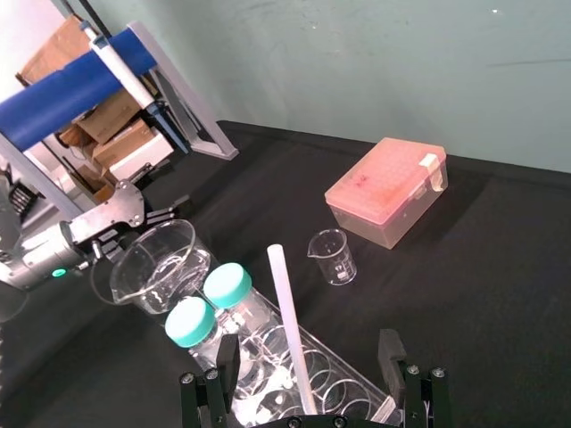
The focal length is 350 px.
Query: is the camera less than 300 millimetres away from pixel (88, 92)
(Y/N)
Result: N
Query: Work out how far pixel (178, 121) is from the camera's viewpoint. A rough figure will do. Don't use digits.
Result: seven hundred sixty-two millimetres
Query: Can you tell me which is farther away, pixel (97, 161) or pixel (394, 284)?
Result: pixel (97, 161)
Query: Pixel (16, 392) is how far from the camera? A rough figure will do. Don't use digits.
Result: four hundred sixty-one millimetres
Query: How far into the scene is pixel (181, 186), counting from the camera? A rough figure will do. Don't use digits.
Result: seven hundred two millimetres
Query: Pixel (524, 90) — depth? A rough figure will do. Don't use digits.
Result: five hundred ninety-nine millimetres
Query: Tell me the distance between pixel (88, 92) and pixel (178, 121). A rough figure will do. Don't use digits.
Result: two hundred twenty-one millimetres
